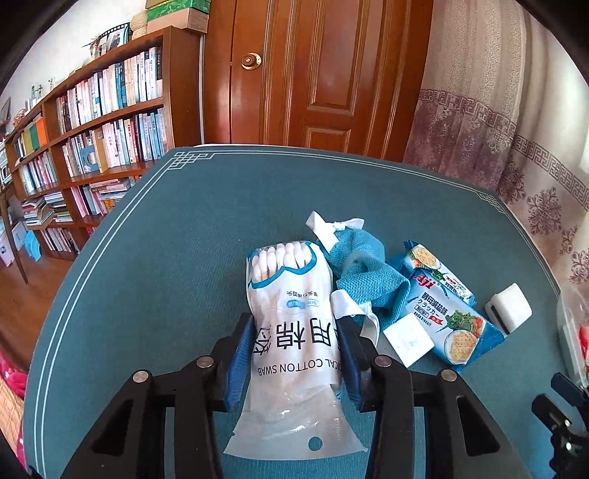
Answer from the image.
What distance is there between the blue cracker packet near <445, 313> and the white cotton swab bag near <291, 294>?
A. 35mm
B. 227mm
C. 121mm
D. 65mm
C
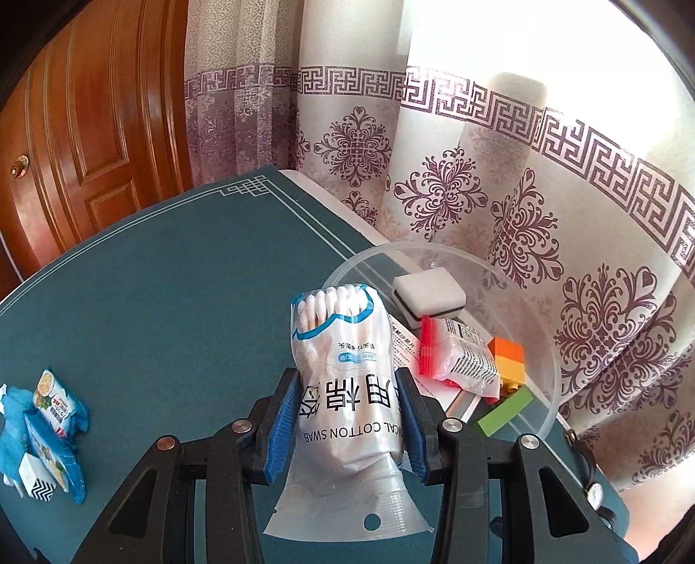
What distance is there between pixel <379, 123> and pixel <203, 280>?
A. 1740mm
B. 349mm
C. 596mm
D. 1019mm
B
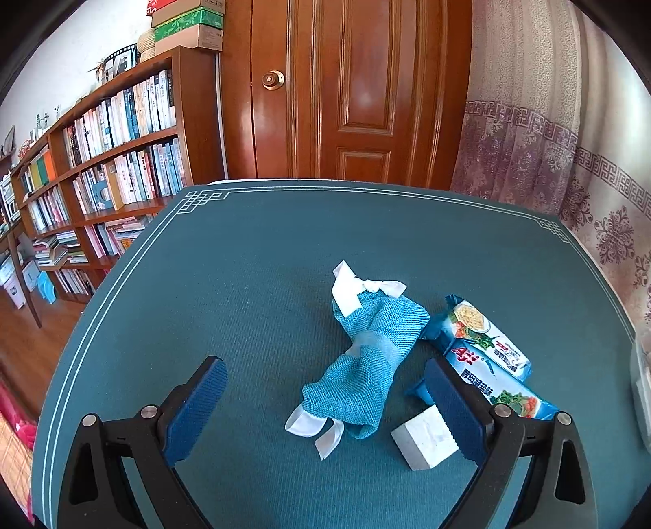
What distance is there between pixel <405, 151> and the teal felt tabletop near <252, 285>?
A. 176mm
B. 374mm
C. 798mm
C
